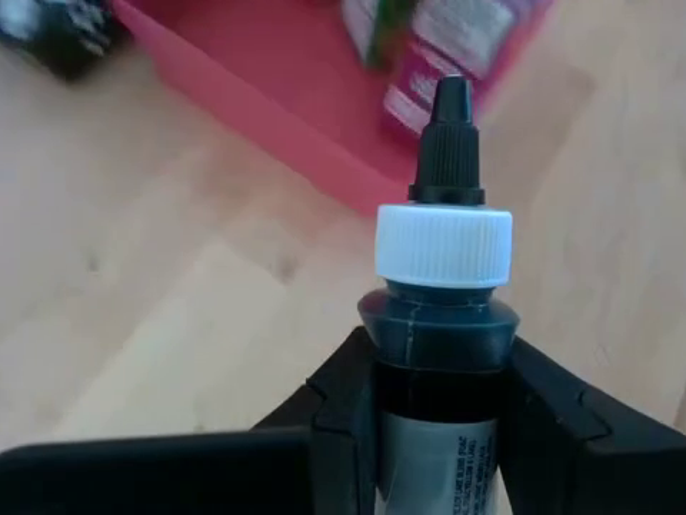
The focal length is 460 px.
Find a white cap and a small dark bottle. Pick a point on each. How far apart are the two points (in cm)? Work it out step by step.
White cap: pixel (445, 243), depth ≈ 8.1 cm
Small dark bottle: pixel (440, 328), depth ≈ 7.9 cm
Gap across the image ≈ 1.4 cm
Depth gap = 8.1 − 7.9 = 0.2 cm
Total distance = √(gap across the image² + depth gap²) = √(1.4² + 0.2²) = 1.4 cm
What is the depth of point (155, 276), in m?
0.238
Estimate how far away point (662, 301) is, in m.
0.294
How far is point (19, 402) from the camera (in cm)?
21.1
